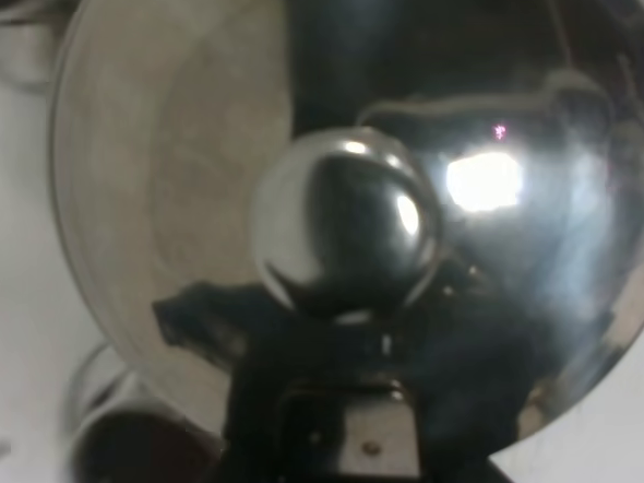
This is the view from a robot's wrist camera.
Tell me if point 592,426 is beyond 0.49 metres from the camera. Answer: Nope
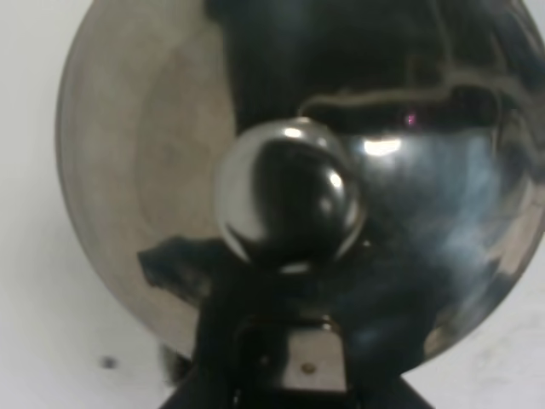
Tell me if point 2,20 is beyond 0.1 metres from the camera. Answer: Yep
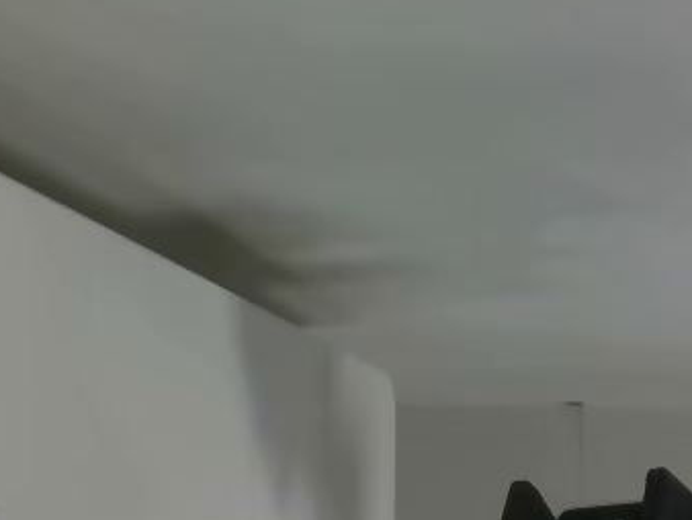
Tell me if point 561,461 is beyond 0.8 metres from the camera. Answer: Yep
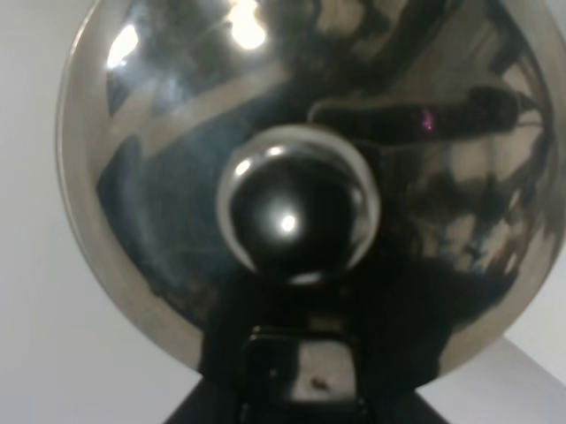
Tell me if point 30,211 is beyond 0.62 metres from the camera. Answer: Nope
